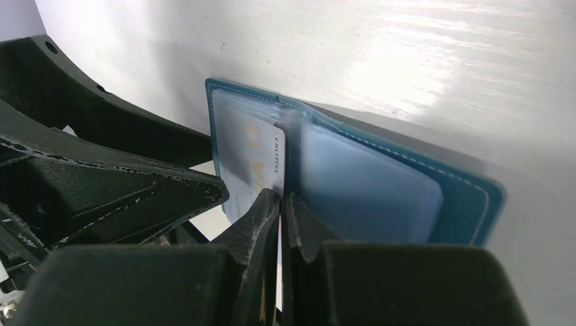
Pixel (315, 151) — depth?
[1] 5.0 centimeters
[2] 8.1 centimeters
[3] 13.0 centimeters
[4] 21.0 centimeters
3

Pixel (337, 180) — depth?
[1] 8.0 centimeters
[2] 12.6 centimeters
2

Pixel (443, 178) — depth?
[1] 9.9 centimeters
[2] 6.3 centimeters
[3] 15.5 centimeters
1

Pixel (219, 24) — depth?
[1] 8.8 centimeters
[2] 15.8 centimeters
2

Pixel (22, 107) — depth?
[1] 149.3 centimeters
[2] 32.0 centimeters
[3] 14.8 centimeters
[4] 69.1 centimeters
3

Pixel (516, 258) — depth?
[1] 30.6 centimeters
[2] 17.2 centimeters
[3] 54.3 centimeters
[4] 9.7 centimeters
4

